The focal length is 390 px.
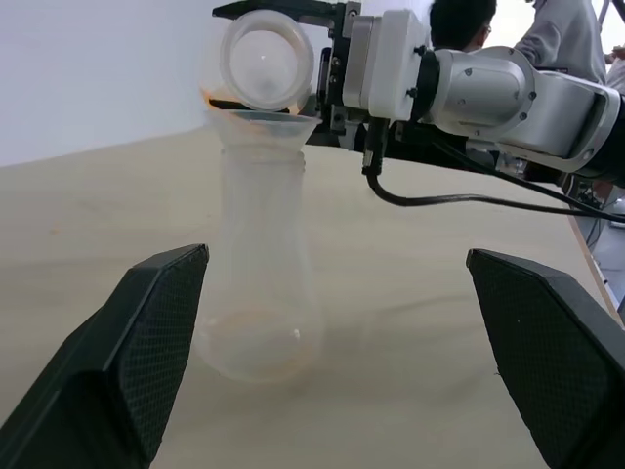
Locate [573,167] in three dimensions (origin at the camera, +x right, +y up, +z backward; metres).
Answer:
(0.184, 0.048, -0.268)

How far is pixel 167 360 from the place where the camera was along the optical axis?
0.240ft

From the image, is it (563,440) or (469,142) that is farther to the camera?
(469,142)

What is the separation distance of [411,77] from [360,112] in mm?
34

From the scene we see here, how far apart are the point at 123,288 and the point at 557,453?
8.2 cm

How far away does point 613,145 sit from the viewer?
0.258 metres

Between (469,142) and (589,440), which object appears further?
(469,142)

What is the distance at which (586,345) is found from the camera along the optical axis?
0.199ft

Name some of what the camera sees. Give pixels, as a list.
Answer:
- funnel [265,130]
- person [532,33]

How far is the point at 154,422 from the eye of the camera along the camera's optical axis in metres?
0.068

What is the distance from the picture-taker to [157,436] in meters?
0.070

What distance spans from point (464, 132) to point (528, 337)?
0.708ft

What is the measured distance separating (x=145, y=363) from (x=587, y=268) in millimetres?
523

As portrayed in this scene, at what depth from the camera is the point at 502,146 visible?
27.0cm

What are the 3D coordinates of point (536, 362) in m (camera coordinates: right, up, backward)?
(0.041, -0.023, -0.070)

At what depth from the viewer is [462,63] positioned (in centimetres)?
23.4

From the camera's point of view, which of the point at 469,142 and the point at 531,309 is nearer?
the point at 531,309

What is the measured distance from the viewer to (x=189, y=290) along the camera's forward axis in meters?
0.087
